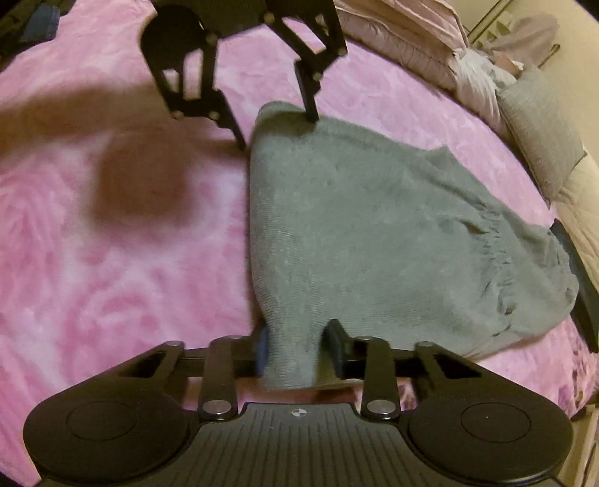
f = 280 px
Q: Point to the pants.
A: (374, 224)
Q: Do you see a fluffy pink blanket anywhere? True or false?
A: true
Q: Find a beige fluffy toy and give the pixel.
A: not found
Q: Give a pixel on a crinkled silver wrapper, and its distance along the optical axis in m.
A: no crinkled silver wrapper in view
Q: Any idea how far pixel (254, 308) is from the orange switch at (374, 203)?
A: not in this picture
